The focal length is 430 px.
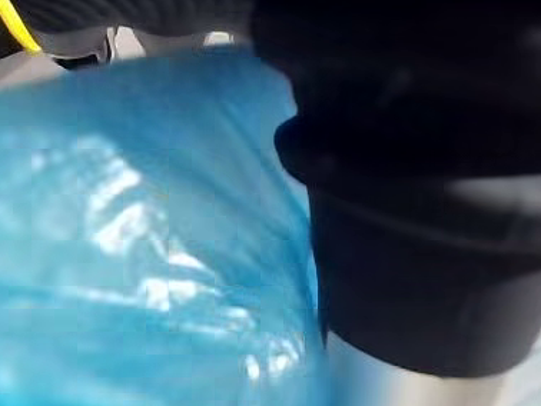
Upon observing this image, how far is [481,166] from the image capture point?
0.048 meters

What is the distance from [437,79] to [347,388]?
5.5cm

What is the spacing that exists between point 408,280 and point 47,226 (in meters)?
0.110

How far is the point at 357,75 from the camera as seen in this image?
0.049 meters

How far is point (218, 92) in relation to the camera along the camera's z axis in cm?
11.7

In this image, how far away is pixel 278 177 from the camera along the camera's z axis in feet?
0.382

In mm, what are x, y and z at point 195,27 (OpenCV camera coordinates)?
(-11, -25, 65)

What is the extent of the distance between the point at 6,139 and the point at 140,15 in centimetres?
9.1

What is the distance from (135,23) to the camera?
0.226 ft

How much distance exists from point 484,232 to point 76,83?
119 mm

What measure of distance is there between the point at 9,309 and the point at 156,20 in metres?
0.095

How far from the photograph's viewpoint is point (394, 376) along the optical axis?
0.067 meters

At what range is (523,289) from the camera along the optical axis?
54 millimetres

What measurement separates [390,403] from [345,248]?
30 mm

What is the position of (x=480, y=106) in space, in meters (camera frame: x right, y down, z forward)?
(0.021, -0.010, 0.045)

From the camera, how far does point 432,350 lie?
63 mm

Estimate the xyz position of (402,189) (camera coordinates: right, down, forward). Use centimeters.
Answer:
(1.5, -0.2, 5.1)

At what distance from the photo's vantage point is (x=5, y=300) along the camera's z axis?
12.0cm
